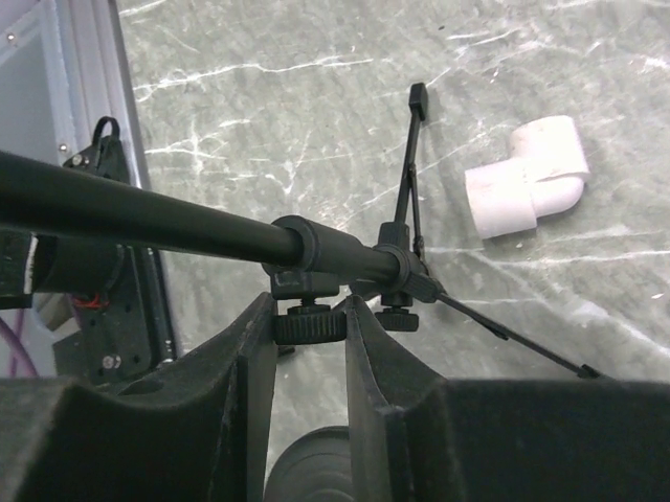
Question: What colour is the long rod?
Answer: Black

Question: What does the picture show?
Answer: A white pipe elbow lies on a grey marbled surface beside a black stand with a rod and thin legs, seen past dark gripper fingers.

Question: What's the camera depth reading for the spot at 240,59 (inches)? A rough figure will do. Format: JSON
Answer: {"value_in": 14}

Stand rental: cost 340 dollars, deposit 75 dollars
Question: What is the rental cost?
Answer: 340 dollars

Question: The knurled knob seen at 310,327 and the white pipe elbow seen at 527,178: how much farther off is the second one (inches)? A rough figure will do. Format: JSON
Answer: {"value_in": 4}

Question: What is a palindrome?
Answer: A palindrome is a word or phrase that reads the same forwards and backwards.

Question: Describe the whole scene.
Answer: A black rod crosses from the left to a clamp and thin legs over a grey surface with white veins. A white elbow-shaped pipe fitting lies on the right. Dark gripper fingers fill the bottom, and some metal framing and black equipment sit at the left.

Question: Which one is deeper in the image, the tripod legs seen at 409,157 or the spot at 200,368? Format: JSON
Answer: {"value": "tripod legs seen at 409,157"}

Question: What's the depth of the spot at 330,315 in this frame (inches)? A rough figure will do. Format: JSON
Answer: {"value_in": 5}

